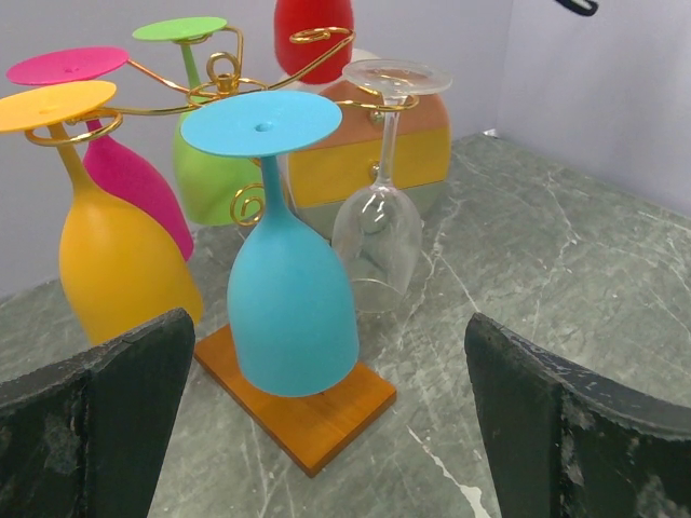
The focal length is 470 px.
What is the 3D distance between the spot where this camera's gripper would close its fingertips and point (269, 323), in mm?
122

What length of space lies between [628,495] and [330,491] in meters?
0.399

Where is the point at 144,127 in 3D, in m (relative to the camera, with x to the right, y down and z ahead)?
(-0.287, -0.187, 0.662)

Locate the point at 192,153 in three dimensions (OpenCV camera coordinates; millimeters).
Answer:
(-136, -93, 414)

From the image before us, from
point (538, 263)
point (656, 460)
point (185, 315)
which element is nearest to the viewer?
point (656, 460)

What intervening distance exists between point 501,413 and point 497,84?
102.1 cm

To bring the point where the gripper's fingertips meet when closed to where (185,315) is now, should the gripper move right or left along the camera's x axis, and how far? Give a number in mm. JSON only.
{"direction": "left", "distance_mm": 43}

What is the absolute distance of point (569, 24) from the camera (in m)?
0.833

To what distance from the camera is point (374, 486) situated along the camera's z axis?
1.371ft

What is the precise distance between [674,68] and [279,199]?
773 millimetres

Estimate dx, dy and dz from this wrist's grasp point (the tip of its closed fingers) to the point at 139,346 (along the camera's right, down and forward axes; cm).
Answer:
(-4.3, 0.2, -3.9)

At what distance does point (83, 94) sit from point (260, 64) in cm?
49.3

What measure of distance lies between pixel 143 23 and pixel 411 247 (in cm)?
48.9

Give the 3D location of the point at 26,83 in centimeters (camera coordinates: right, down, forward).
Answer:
(-19.8, -10.9, 28.7)

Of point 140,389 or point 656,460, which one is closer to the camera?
point 656,460

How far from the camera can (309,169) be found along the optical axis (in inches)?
23.63

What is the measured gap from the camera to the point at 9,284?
66.4 cm

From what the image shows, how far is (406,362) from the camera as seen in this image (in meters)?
0.530

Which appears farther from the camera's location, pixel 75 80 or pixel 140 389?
pixel 75 80

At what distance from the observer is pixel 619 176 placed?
858 mm

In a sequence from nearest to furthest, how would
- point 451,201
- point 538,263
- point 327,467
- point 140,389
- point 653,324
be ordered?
point 140,389
point 327,467
point 653,324
point 538,263
point 451,201

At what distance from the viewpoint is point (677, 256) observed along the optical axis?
657 millimetres

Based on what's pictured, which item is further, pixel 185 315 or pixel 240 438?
pixel 240 438

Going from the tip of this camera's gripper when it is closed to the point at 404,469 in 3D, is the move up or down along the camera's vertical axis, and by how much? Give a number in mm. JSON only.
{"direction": "down", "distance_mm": 177}

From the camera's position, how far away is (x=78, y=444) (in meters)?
0.085

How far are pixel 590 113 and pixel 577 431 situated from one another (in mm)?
939

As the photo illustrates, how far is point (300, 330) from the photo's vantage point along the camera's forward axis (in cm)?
26.9
